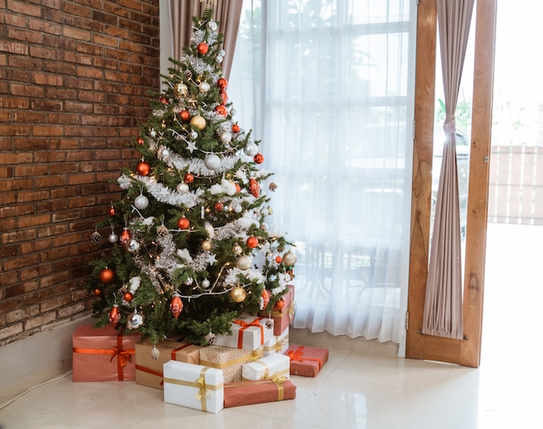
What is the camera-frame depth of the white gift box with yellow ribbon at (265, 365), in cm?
289.1
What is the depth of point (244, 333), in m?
2.918
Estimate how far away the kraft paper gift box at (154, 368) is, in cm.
291.6
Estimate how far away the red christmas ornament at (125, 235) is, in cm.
287.9
